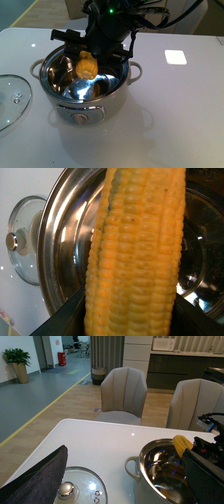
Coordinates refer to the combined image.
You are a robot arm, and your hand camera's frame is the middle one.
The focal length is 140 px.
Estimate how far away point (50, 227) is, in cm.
16.1
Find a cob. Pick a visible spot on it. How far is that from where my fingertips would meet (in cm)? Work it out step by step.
Where the fingertips would meet: at (122, 284), depth ≈ 10.0 cm
Cob: at (137, 255), depth ≈ 6.2 cm
Forward = object depth − fingertip depth = 6.2 − 10.0 = -3.8 cm
Right of the fingertips ≈ 0.3 cm
Down from the fingertips ≈ -2.1 cm
Total distance = √(forward² + right² + down²) = √((-3.8)² + 0.3² + (-2.1)²) = 4.4 cm
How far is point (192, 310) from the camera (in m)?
0.066
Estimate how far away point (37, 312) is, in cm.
39.4
